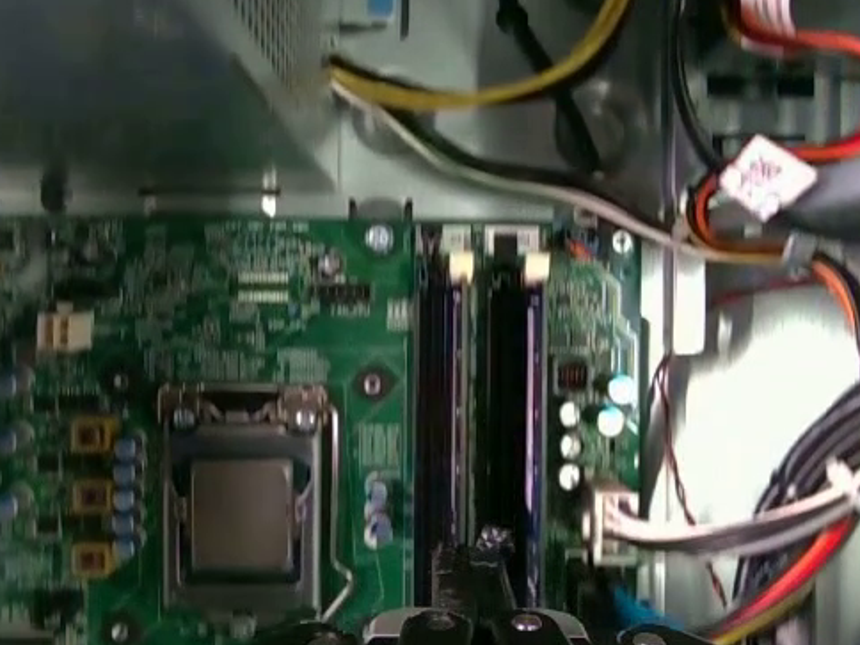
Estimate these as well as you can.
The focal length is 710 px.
**camera to the processor socket distance pls**
Around 0.205 metres.

**How wide is the processor socket, for grasping purposes?**
Around 0.046 metres.

**Check the length of the processor socket.**
Around 0.066 metres.

